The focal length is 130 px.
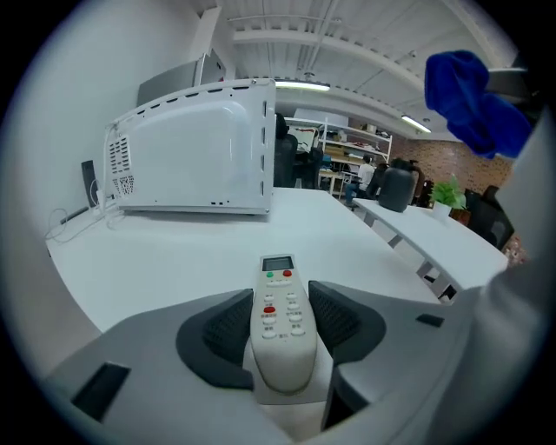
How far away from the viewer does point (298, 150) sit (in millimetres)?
1196

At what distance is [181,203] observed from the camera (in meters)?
0.235

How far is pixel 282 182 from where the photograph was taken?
85.9cm

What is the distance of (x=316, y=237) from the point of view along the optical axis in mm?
225

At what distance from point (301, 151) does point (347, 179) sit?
2345mm

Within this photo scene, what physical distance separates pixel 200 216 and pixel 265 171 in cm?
18.0

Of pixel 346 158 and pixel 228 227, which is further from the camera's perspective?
pixel 346 158

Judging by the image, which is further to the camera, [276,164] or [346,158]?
[346,158]

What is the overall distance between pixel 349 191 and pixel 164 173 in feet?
10.581

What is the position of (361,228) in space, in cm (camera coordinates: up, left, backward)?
(-1.9, -18.7, -26.8)

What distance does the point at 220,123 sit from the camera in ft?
0.528

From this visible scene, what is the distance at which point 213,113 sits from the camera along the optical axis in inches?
6.00

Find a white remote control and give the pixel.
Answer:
(282, 324)

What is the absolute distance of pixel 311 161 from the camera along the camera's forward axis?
1.435 metres

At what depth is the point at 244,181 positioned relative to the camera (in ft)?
0.726

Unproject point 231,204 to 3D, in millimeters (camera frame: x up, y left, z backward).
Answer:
(30, 92, -243)

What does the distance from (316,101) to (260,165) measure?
3.855 metres
